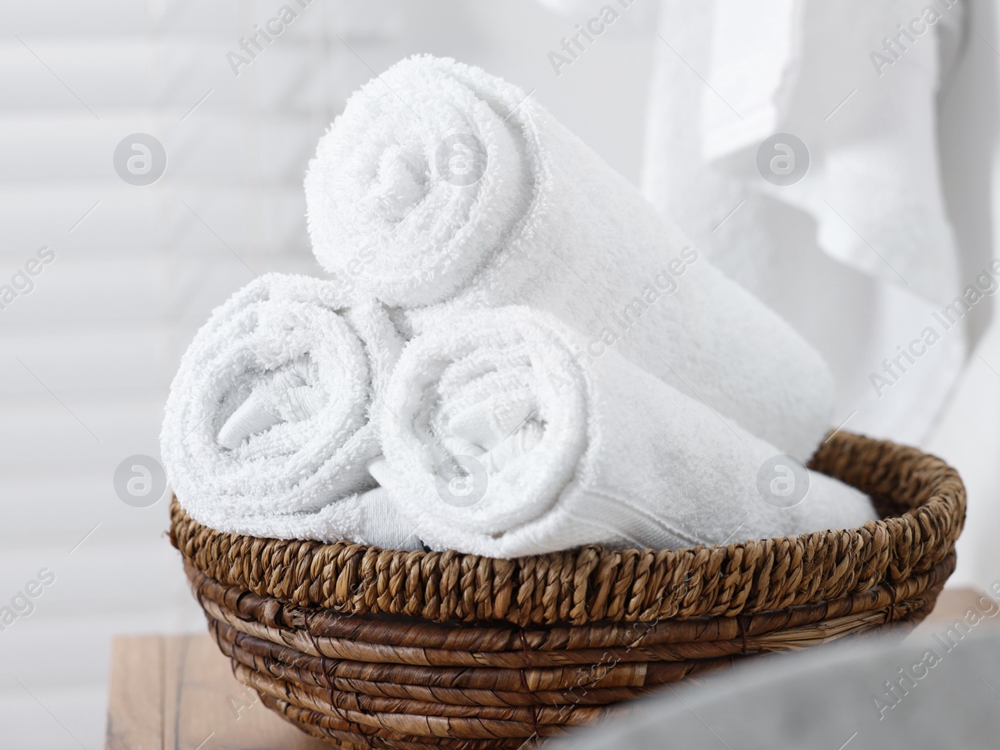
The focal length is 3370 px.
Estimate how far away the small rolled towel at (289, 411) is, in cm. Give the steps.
Edge pixels: (289, 274), (289, 538)
Actual size ≈ 8.1 cm
Apparent size = 538 - 274 = 264 px
Depth = focal length · actual size / apparent size = 3370 · 8.1 / 264 = 103.4 cm
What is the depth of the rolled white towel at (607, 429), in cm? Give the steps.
Edge pixels: (407, 518), (860, 492)
Actual size ≈ 13.5 cm
Apparent size = √((860 - 407)² + (518 - 492)²) = 454 px
Depth = focal length · actual size / apparent size = 3370 · 13.5 / 454 = 100.2 cm
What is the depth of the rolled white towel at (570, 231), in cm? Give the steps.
Edge pixels: (334, 124), (826, 433)
Actual size ≈ 17.8 cm
Apparent size = √((826 - 334)² + (433 - 124)²) = 581 px
Depth = focal length · actual size / apparent size = 3370 · 17.8 / 581 = 103.2 cm
